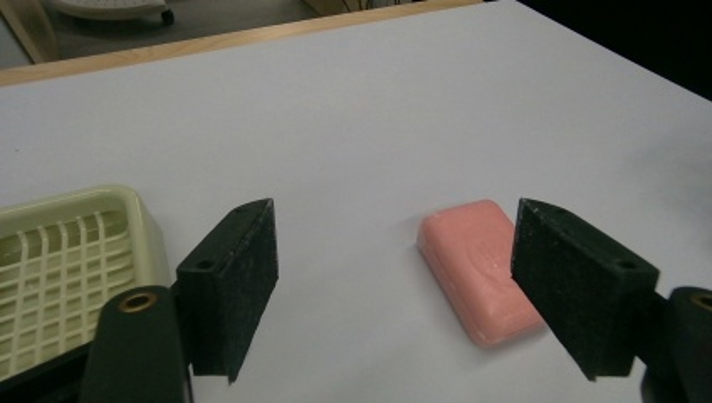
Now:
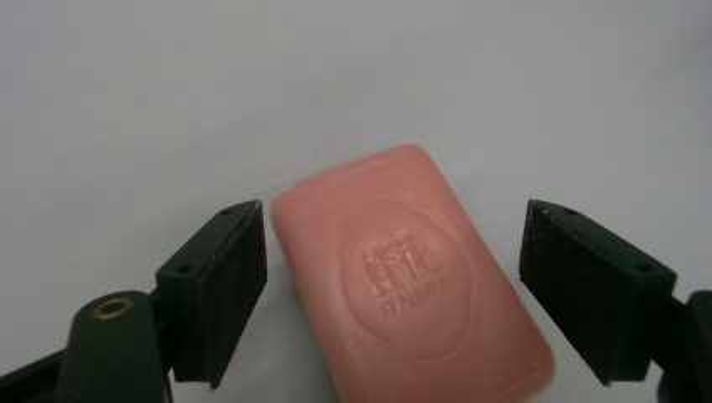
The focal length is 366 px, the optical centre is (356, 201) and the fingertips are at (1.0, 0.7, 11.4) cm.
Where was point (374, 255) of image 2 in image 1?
[481, 244]
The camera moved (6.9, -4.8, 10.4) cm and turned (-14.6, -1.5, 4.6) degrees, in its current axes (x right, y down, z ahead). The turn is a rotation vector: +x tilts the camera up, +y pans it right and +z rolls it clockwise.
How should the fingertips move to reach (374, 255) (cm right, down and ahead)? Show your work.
Match in image 1: (481, 244)
Lens distortion: small
Corrected for the turn = (481, 244) rotated by (14.6, 1.5, -4.6) degrees = (492, 139)
Shift in x = 492 - 374 = 118 px
Pixels from centre = 492 - 356 = 136 px
Depth = (focal length * move right - pixels from centre * move ahead) / shift = (366 * 6.9 - 136 * 10.4) / 118 = (2525.4 - 1414.4) / 118 = 1111 / 118 = 9.4 cm
Right of the camera = (x - centre x) * depth / focal length = (374 - 356) * 9.4 / 366 = 0.5 cm
Down from the camera = (y - centre y) * depth / focal length = (255 - 201) * 9.4 / 366 = 1.4 cm
Offset = (right, down, depth) - fingertips = (0.5, 1.4, 9.4) - (1.0, 0.7, 11.4) = (-0.5, 0.7, -2.0) cm
Would the fingertips close on that exact spot? yes
